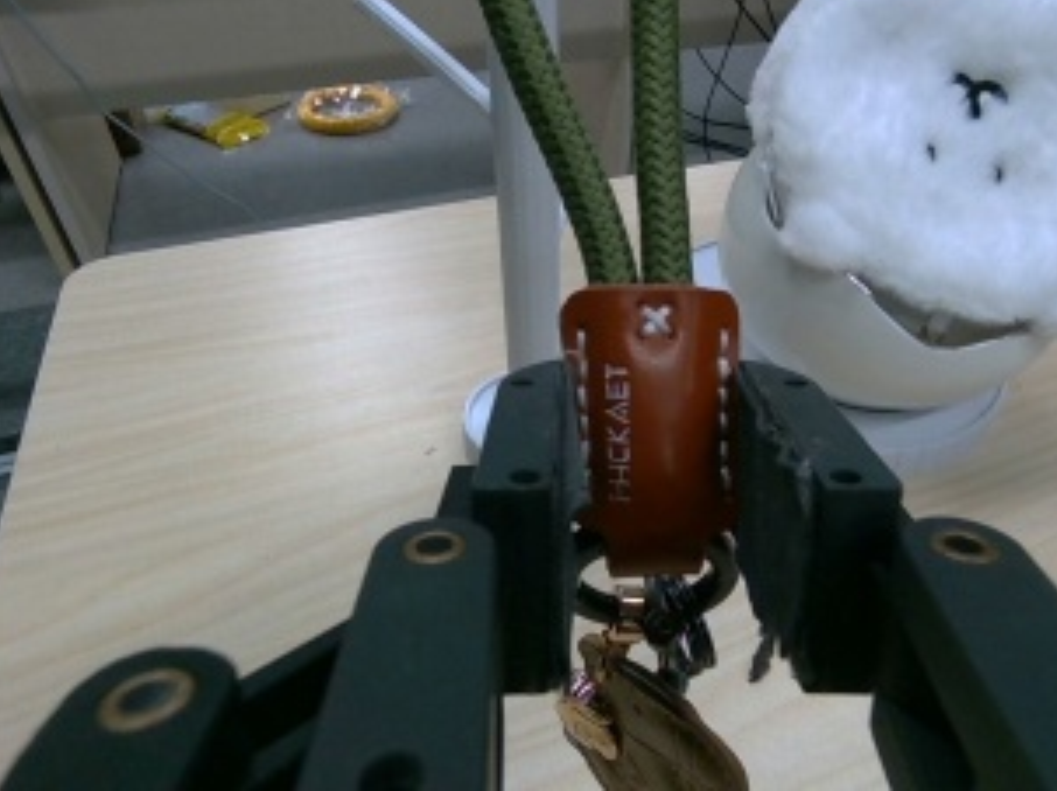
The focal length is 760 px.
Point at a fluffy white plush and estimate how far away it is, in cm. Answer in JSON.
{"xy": [964, 120], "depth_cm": 26.4}
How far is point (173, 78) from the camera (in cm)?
130.0
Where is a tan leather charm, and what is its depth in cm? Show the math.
Pixel: (649, 337)
Opposite edges: (649, 285), (649, 572)
Size in pixels = 572 - 285 = 287 px
Physical size ≈ 3.6 cm
Depth = focal length × physical size / size in pixels = 760 × 3.6 / 287 = 9.5 cm
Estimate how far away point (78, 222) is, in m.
1.39
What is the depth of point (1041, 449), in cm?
31.5
